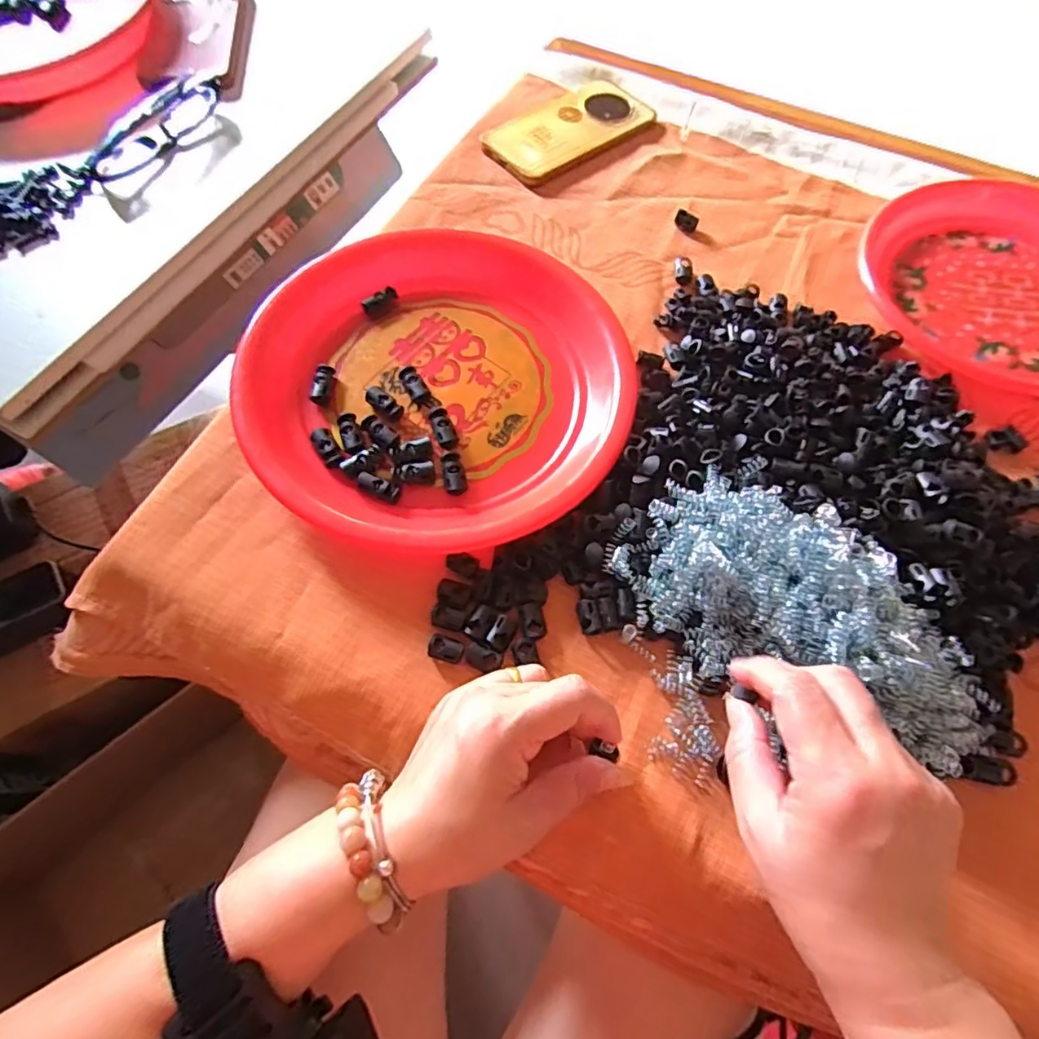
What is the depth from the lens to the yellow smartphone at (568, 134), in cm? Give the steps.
Opposite edges: (499, 165), (632, 96)
Physical size across the line of sight ~ 13.8 cm
Apparent size = sqrt((632 - 499)**2 + (165 - 96)**2) = 150 px
Focal length ~ 570 px
Depth = focal length * physical size / apparent size = 570 * 13.8 / 150 = 52.4 cm
